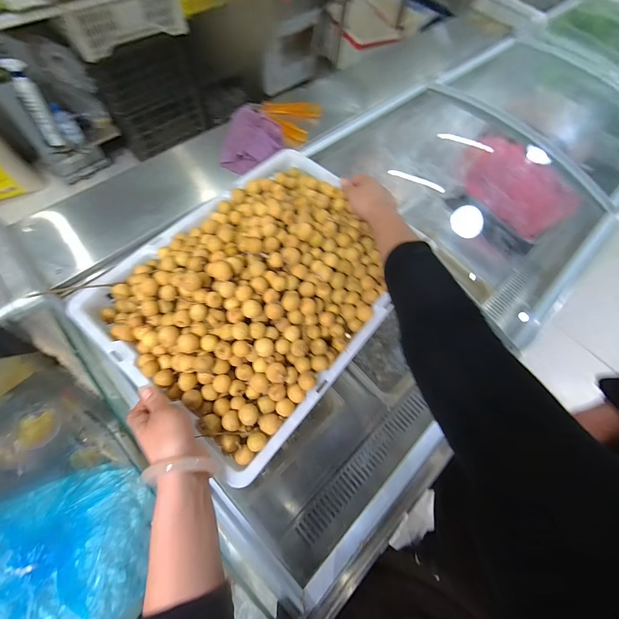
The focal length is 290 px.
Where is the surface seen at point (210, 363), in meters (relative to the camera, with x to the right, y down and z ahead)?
(-0.119, 0.065, 0.350)

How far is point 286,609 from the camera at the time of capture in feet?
1.409

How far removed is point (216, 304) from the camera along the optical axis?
0.379 metres

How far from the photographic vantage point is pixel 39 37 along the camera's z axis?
112.6 centimetres

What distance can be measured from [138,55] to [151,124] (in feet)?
1.001

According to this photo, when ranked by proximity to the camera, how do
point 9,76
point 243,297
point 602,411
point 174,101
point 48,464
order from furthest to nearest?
point 174,101 > point 9,76 > point 48,464 > point 602,411 > point 243,297

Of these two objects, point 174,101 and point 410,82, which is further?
point 174,101

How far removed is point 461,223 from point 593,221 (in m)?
0.691

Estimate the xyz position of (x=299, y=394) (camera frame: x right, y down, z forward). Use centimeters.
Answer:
(-1.3, 10.8, 36.8)

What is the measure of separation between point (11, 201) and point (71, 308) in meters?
1.683

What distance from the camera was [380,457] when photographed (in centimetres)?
67.3

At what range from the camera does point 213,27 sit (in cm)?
144.7

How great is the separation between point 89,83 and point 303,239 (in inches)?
62.75

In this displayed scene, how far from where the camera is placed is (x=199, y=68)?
1.544 m

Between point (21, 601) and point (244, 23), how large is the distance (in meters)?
2.178

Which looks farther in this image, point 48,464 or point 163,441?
point 48,464

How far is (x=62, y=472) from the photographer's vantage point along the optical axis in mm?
567

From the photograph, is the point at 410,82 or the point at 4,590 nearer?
the point at 4,590

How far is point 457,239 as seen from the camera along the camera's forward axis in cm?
103.1

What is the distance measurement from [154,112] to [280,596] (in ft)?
6.642

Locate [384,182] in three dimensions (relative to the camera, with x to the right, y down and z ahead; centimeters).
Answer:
(23.7, -40.1, 91.1)

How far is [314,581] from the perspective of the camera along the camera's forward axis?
450 millimetres

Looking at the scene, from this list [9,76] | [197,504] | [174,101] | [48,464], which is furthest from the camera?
[174,101]
